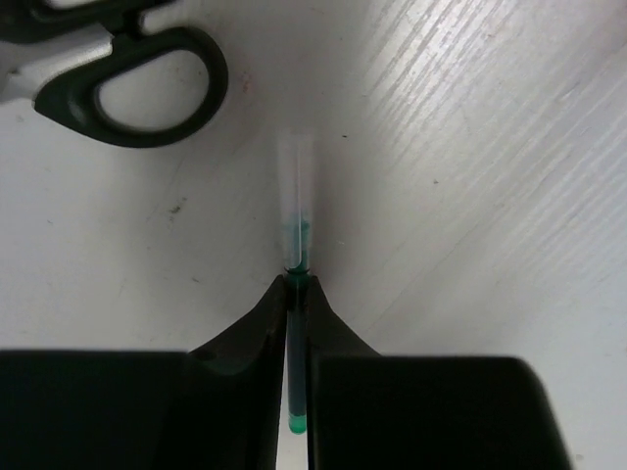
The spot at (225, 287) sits 154 mm from the camera.
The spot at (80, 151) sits 130 mm from the camera.
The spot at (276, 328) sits 94 mm from the camera.
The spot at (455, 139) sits 119 mm from the camera.
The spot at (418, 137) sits 120 mm from the camera.
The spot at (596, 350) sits 155 mm from the camera.
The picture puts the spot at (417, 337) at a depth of 158 mm.
